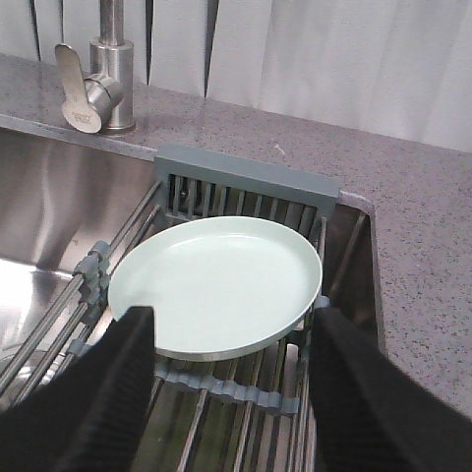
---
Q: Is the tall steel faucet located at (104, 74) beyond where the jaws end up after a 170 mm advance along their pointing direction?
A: Yes.
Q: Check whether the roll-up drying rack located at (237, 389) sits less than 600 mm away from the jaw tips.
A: Yes.
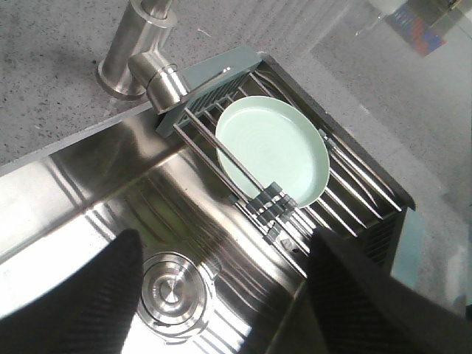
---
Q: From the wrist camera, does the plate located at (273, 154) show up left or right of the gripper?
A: Right.
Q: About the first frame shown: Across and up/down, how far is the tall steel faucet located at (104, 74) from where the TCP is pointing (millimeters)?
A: Left: 131 mm; up: 33 mm.
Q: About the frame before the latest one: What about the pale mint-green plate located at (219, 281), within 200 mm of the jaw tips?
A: No.
